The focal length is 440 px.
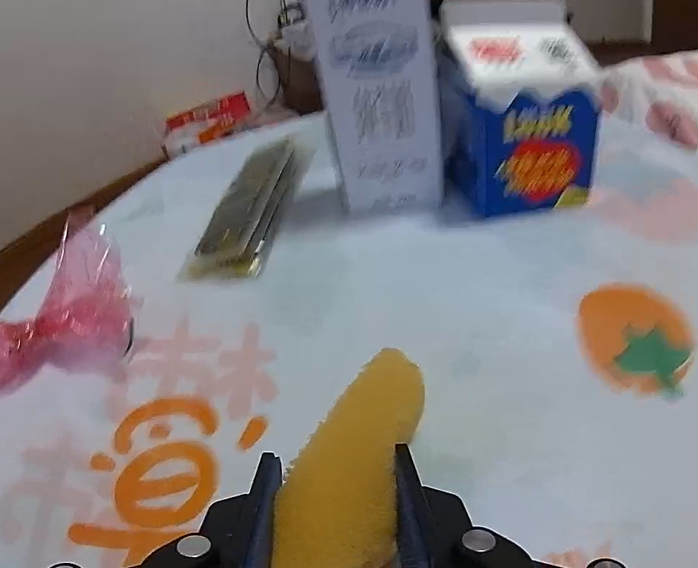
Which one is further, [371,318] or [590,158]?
[590,158]

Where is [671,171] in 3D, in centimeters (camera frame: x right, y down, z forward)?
(20.9, -8.2, 22.7)

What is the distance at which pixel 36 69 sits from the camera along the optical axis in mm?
1281

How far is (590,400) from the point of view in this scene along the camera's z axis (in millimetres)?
137

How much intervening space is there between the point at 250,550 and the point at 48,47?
1928mm

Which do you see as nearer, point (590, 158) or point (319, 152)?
point (590, 158)

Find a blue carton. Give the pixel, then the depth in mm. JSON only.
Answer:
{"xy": [522, 125], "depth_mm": 189}

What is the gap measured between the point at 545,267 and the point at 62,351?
0.243 metres

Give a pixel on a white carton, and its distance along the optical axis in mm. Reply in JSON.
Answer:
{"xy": [382, 89], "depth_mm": 195}

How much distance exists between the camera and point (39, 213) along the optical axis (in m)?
1.617

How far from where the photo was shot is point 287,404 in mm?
159

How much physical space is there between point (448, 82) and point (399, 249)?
0.087 metres

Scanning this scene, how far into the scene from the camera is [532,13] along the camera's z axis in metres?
0.184

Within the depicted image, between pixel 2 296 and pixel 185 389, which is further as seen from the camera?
pixel 2 296

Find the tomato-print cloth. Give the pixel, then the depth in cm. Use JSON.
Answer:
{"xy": [550, 325], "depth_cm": 16.4}

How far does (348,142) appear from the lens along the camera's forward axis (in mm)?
213

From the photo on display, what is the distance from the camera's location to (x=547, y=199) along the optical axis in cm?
21.7

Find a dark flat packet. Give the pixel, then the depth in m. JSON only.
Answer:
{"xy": [249, 211], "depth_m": 0.231}

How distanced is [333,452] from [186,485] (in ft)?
0.234

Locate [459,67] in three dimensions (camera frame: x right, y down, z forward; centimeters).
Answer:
(5.0, -10.0, 18.1)

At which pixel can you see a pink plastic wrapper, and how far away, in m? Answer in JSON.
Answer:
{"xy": [49, 325], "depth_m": 0.179}

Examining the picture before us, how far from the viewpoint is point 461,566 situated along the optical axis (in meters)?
0.065

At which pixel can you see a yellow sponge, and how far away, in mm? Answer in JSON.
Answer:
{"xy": [350, 469], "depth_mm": 98}
